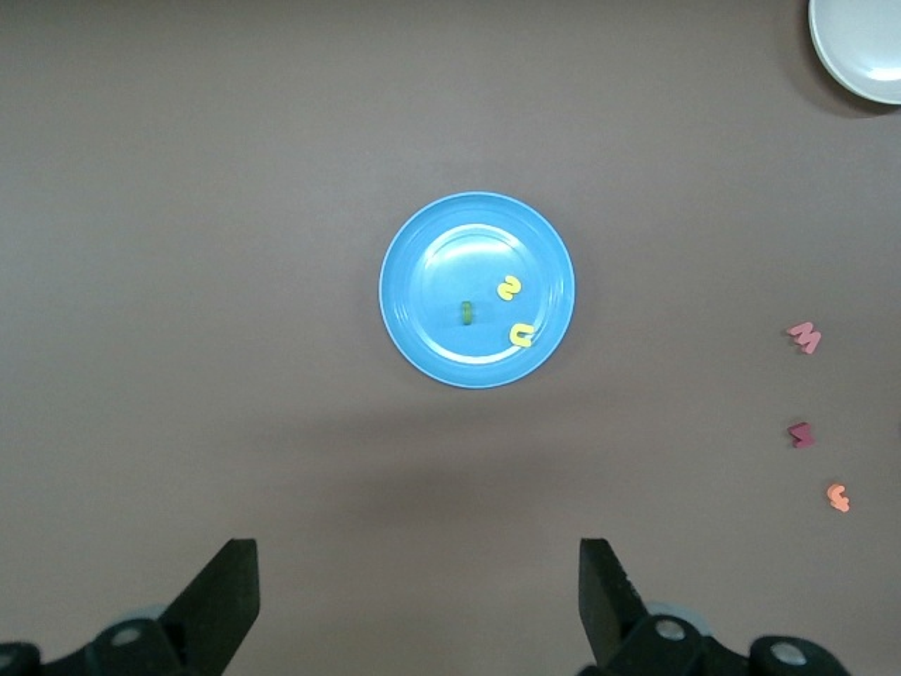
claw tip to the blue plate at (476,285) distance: 42.7 cm
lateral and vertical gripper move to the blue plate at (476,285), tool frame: 3.2 cm to the right / 8.8 cm up
